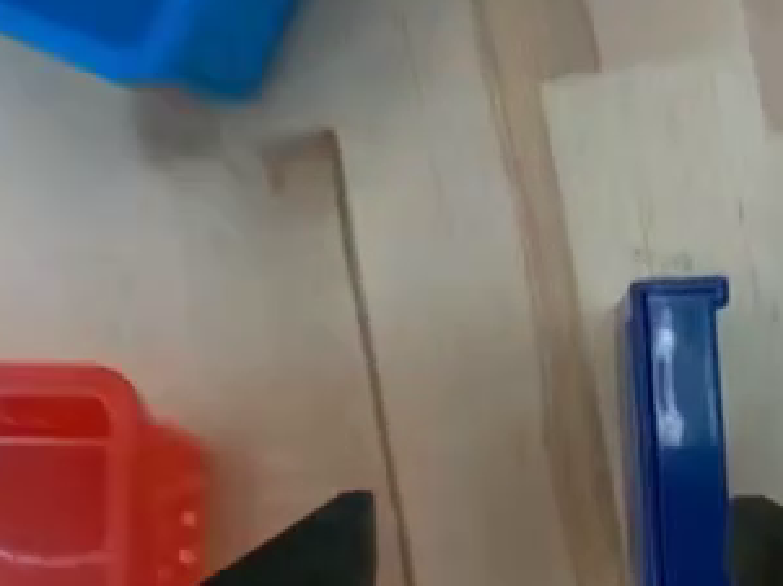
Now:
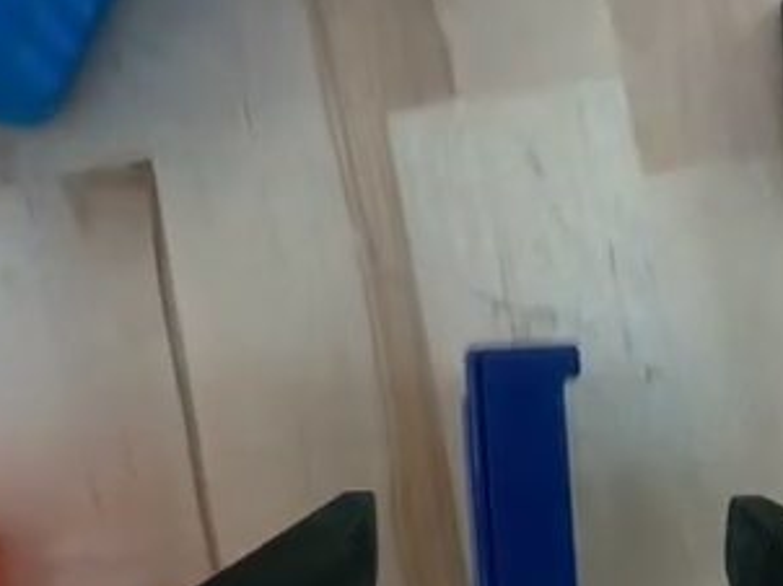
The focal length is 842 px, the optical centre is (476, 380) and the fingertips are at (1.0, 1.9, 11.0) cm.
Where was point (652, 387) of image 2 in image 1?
[777, 325]
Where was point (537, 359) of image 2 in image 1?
[692, 290]
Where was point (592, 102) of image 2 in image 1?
[723, 72]
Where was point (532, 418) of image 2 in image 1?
[689, 343]
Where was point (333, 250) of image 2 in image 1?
[493, 207]
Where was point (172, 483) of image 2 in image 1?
[352, 409]
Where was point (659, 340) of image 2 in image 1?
out of view
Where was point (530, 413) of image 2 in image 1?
[686, 339]
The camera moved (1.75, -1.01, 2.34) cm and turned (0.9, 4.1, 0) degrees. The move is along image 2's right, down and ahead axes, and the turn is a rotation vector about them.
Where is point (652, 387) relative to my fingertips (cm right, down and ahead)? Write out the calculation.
Same point in image 1: (777, 325)
Lens distortion: small
Without the rotation = (777, 325) rotated by (-0.9, -4.1, 0) degrees = (710, 339)
Parallax in x = 710 − 652 = 58 px
Pixels from centre = 710 − 476 = 234 px
Depth = (focal length × move right − pixels from centre × move ahead) / parallax = (842 × 1.75 − 234 × 2.34) / 58 = (1473.5 − 547.56) / 58 = 925.94 / 58 = 16.0 cm
Right of the camera = (x − centre x) × depth / focal length = (652 − 476) × 16.0 / 842 = 3.3 cm
Down from the camera = (y − centre y) × depth / focal length = (387 − 380) × 16.0 / 842 = 0.1 cm
Offset = (right, down, depth) − fingertips = (3.3, 0.1, 16.0) − (1.0, 1.9, 11.0) = (2.3, -1.8, 5.0) cm
Between the fingers? no
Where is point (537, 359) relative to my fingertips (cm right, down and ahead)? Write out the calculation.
Same point in image 1: (692, 290)
Lens distortion: small
Without the rotation = (692, 290) rotated by (-0.9, -4.1, 0) degrees = (629, 305)
Parallax in x = 629 − 537 = 92 px
Pixels from centre = 629 − 476 = 153 px
Depth = (focal length × move right − pixels from centre × move ahead) / parallax = (842 × 1.75 − 153 × 2.34) / 92 = (1473.5 − 358.02) / 92 = 1115.48 / 92 = 12.1 cm
Right of the camera = (x − centre x) × depth / focal length = (537 − 476) × 12.1 / 842 = 0.9 cm
Down from the camera = (y − centre y) × depth / focal length = (359 − 380) × 12.1 / 842 = -0.3 cm
Offset = (right, down, depth) − fingertips = (0.9, -0.3, 12.1) − (1.0, 1.9, 11.0) = (-0.1, -2.2, 1.1) cm
Between the fingers? no
